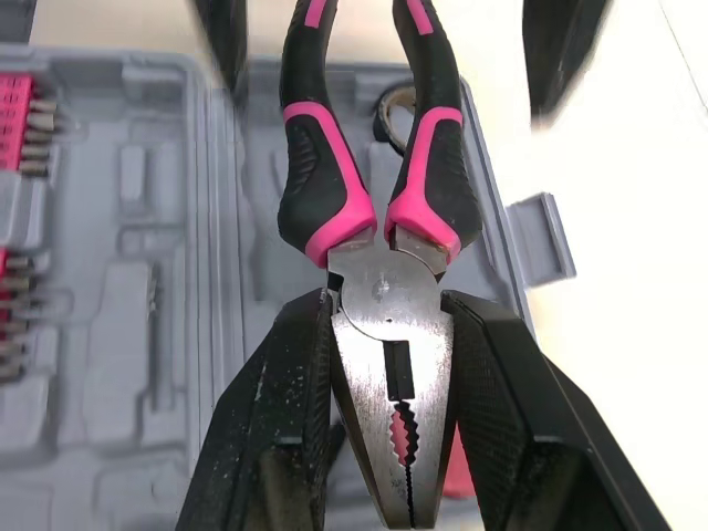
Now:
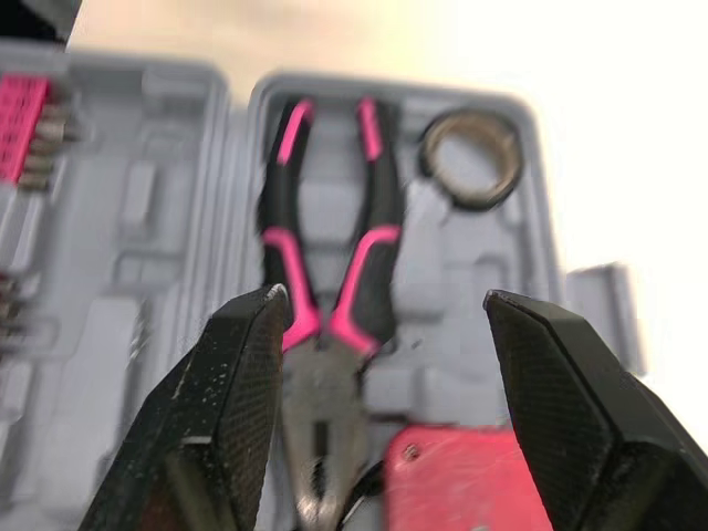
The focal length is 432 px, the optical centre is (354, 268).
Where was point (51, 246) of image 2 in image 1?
[56, 225]
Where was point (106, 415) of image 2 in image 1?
[136, 359]
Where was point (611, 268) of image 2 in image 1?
[541, 196]
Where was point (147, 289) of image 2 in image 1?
[153, 255]
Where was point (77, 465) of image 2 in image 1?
[117, 403]
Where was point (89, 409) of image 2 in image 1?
[119, 357]
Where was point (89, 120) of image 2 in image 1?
[72, 113]
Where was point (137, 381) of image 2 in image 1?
[158, 329]
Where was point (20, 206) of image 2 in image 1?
[25, 190]
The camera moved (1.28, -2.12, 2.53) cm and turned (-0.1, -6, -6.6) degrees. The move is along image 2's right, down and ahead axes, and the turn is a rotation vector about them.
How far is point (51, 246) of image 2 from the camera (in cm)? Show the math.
Match in image 1: (56, 225)
Lens distortion: small
With the camera's turn undone = (56, 225) rotated by (0.1, 6, 6.6) degrees = (125, 198)
Shift in x = 125 - 51 = 74 px
Pixels from centre = 125 - 354 = -229 px
Depth = (focal length * move right - pixels from centre * move ahead) / shift = (432 * 1.28 - (-229) * 2.53) / 74 = (552.96 - (-579.37)) / 74 = 1132.33 / 74 = 15.3 cm
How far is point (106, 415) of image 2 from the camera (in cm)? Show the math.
Match in image 1: (136, 359)
Lens distortion: small
With the camera's turn undone = (136, 359) rotated by (0.1, 6, 6.6) degrees = (182, 332)
Shift in y = 332 - 415 = -83 px
Pixels from centre = 332 - 268 = 64 px
Depth = (focal length * move down - pixels from centre * move ahead) / shift = (432 * (-2.12) - 64 * 2.53) / (-83) = (-915.84 - 161.92) / (-83) = -1077.76 / (-83) = 13.0 cm
